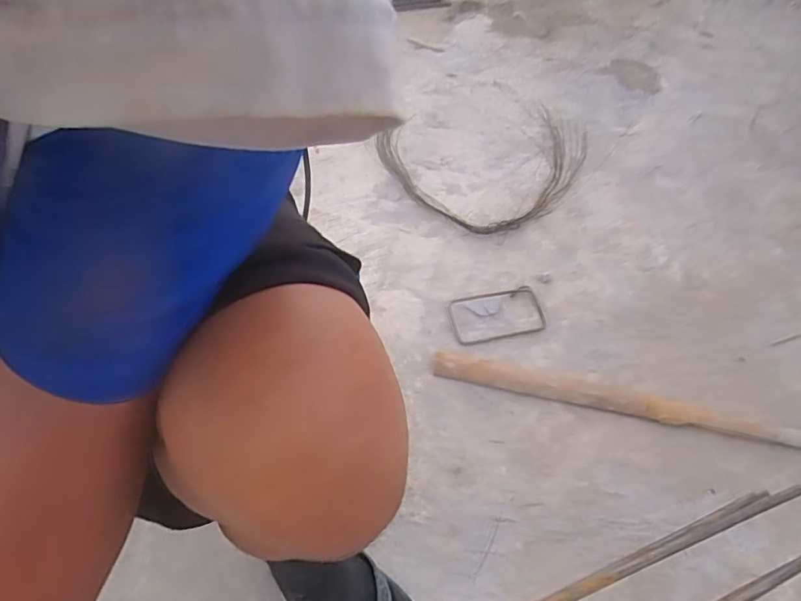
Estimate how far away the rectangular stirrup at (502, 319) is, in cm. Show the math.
Edges: (450, 325), (541, 306)
Real size ≈ 15.8 cm
Apparent size = √((541 − 450)² + (325 − 306)²) = 93 px
Focal length ≈ 520 px
Depth = focal length × real size / apparent size = 520 × 15.8 / 93 = 88.3 cm
